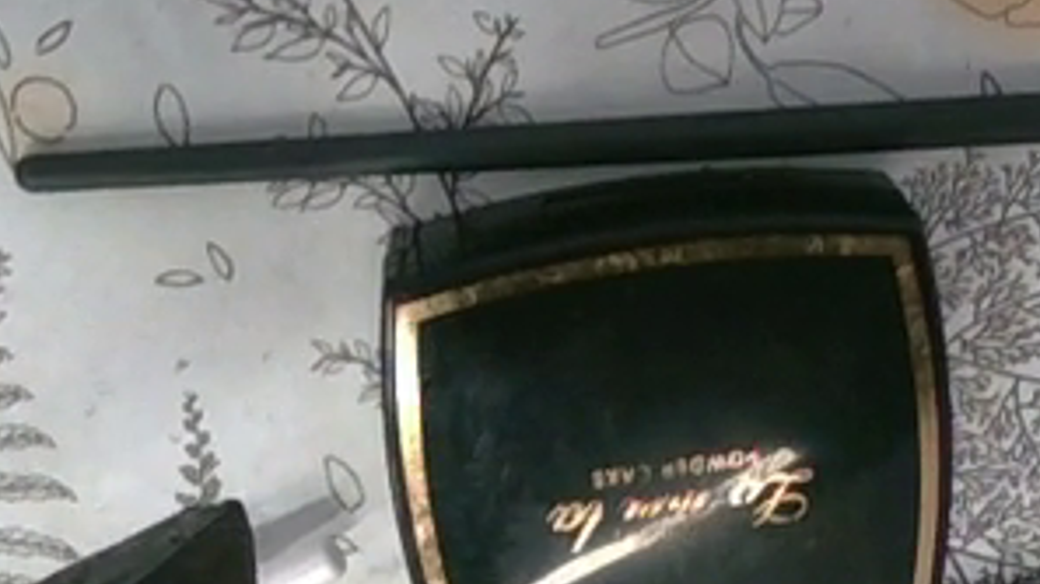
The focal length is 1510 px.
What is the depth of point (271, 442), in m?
0.191
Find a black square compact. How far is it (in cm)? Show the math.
Location: (663, 365)
Edge pixels: (395, 468), (946, 413)
Apparent span = sqrt((946 - 395)**2 + (468 - 413)**2) = 554 px
Real span ~ 6.5 cm
Depth = focal length * real span / apparent span = 1510 * 6.5 / 554 = 17.7 cm
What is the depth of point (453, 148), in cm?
17.3
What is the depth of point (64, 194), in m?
0.173
